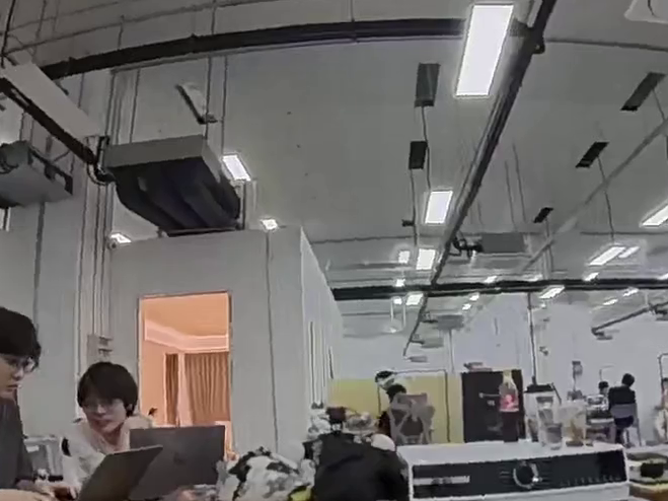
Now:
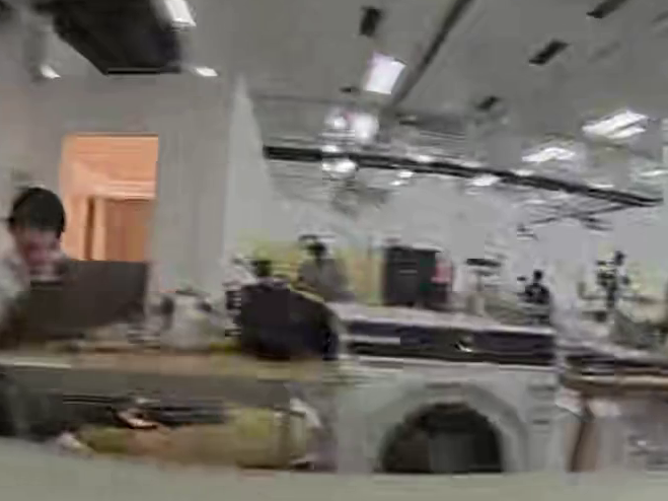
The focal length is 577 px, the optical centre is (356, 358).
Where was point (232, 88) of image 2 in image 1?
[295, 237]
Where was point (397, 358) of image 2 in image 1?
[468, 496]
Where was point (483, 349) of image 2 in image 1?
[550, 475]
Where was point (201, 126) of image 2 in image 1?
[269, 276]
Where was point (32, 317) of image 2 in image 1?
[115, 485]
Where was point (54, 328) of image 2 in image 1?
[136, 494]
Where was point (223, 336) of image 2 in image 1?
[298, 491]
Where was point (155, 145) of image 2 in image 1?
[226, 300]
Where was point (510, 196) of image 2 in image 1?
[581, 302]
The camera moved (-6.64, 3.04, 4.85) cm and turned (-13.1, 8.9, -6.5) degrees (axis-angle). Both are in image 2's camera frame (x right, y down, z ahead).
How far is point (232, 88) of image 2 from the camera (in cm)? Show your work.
Same point in image 1: (295, 237)
Lens distortion: too large to triangulate
Estimated depth ≈ 588.2 cm
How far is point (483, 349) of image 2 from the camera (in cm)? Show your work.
Same point in image 1: (550, 475)
Lens distortion: too large to triangulate
Estimated depth ≈ 143.4 cm
